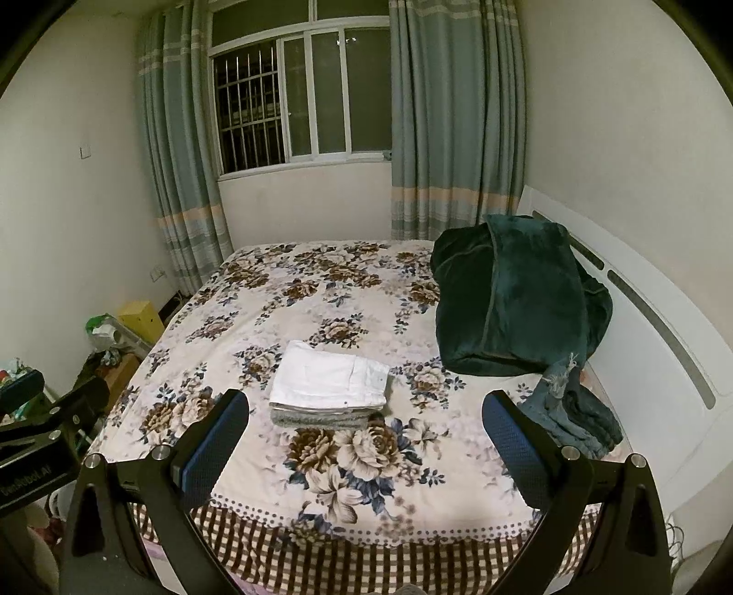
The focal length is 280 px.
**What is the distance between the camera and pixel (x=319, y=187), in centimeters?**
Depth: 180.1 centimeters.

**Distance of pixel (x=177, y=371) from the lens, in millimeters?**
I'd estimate 891 millimeters.

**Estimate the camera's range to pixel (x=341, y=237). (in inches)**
78.1 inches from the camera.

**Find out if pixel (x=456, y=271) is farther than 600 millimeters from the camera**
yes

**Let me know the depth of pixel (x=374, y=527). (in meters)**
Maybe 0.494 meters.

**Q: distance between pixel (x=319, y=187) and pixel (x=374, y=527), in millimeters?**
roughly 1883 millimeters

